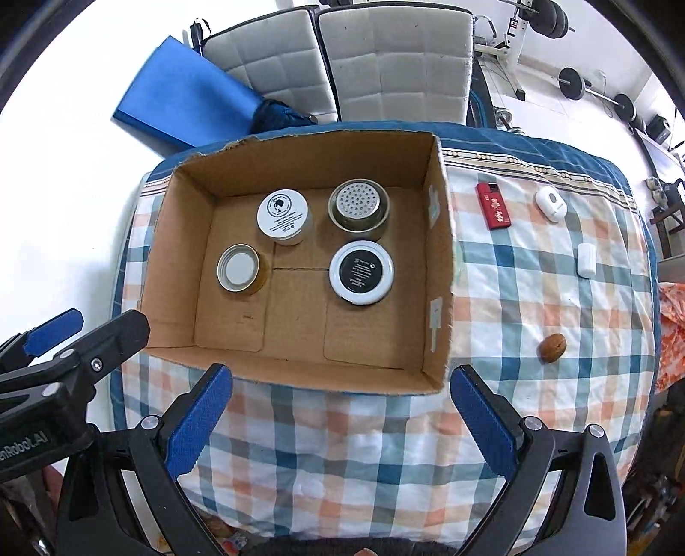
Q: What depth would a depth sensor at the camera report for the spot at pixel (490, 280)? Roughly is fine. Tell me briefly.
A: From the viewpoint of this photo, the spot at pixel (490, 280) is 30 cm away.
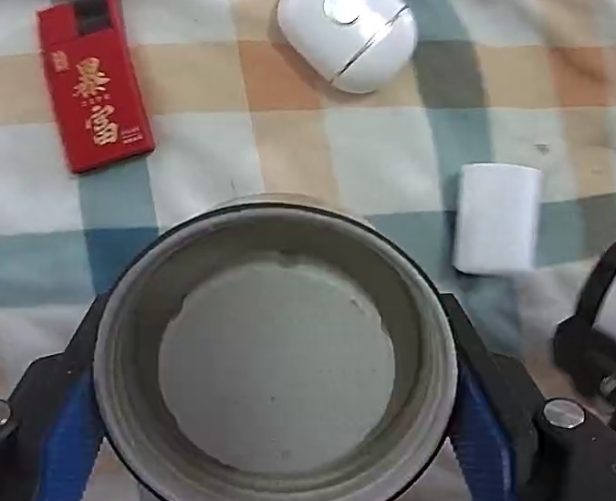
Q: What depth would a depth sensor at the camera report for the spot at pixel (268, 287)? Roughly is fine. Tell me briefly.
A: From the viewpoint of this photo, the spot at pixel (268, 287) is 10 cm away.
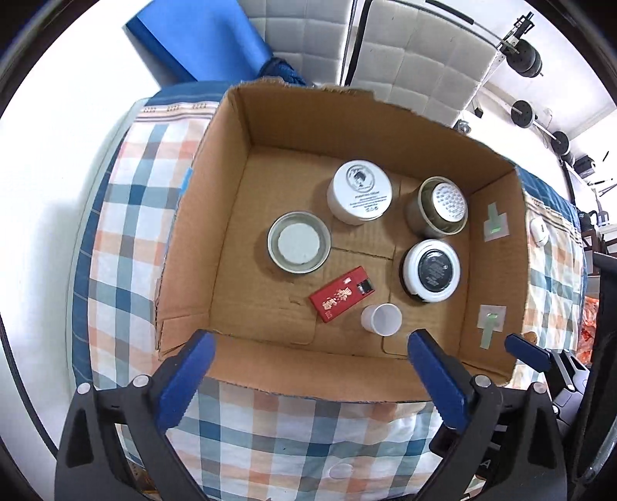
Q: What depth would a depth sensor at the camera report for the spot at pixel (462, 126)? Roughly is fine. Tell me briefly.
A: From the viewpoint of this photo, the spot at pixel (462, 126) is 108 cm away.
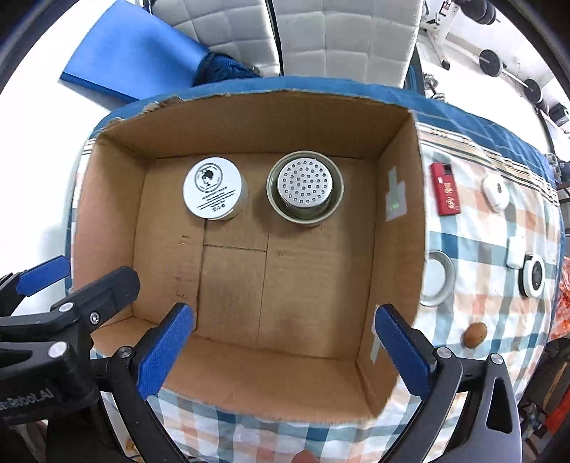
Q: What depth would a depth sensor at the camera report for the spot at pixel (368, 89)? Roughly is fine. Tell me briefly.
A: From the viewpoint of this photo, the spot at pixel (368, 89) is 24 cm away.
